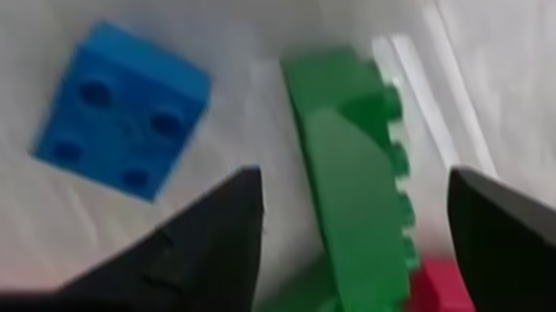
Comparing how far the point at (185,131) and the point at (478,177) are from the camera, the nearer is the point at (478,177).
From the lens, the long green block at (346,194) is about 11.8 cm away.
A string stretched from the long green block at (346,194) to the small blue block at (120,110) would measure 5.7 cm.
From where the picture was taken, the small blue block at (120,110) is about 11.6 cm away.
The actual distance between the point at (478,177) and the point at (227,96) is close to 7.1 cm.
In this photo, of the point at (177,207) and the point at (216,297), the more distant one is the point at (177,207).
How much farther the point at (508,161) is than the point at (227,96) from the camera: 2.1 cm.
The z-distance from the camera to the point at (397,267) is 13.3 cm.
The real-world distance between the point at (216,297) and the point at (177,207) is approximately 8.0 cm.
